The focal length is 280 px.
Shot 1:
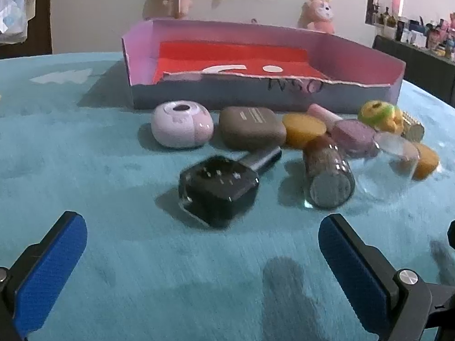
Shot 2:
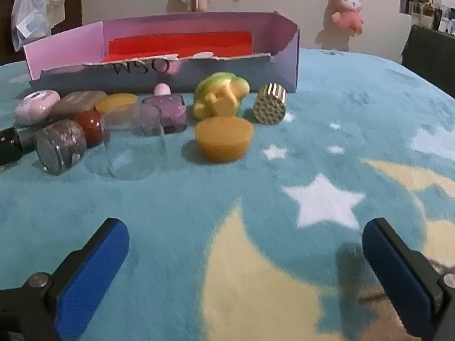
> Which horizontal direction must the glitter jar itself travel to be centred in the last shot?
Right.
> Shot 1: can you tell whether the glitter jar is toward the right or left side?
Right.
